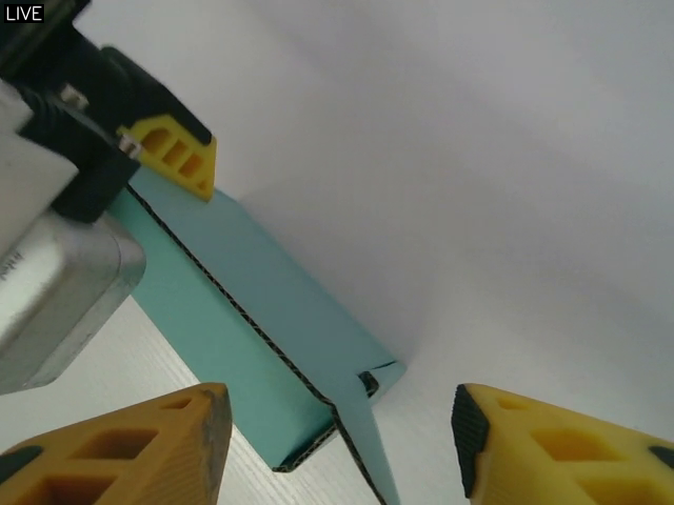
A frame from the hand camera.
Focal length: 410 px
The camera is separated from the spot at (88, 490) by 61 mm.
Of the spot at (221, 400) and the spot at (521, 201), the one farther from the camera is the spot at (521, 201).
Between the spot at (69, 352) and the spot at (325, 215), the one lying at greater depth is the spot at (325, 215).
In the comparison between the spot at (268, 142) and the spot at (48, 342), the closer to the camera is the spot at (48, 342).
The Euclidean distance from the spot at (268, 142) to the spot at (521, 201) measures 162 mm.
